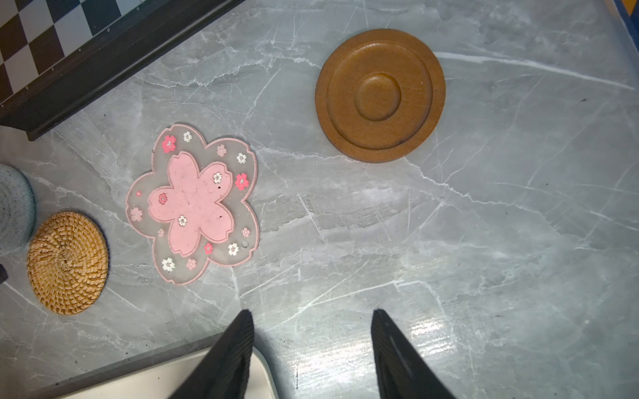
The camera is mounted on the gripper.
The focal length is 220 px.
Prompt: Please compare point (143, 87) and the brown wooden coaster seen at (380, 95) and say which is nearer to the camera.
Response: the brown wooden coaster seen at (380, 95)

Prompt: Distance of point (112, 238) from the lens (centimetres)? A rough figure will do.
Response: 25 centimetres

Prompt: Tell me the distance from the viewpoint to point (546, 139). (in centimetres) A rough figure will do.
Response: 18 centimetres

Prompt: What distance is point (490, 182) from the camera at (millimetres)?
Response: 189 millimetres

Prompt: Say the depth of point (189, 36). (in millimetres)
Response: 240 millimetres

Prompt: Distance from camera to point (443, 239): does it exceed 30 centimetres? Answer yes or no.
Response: no

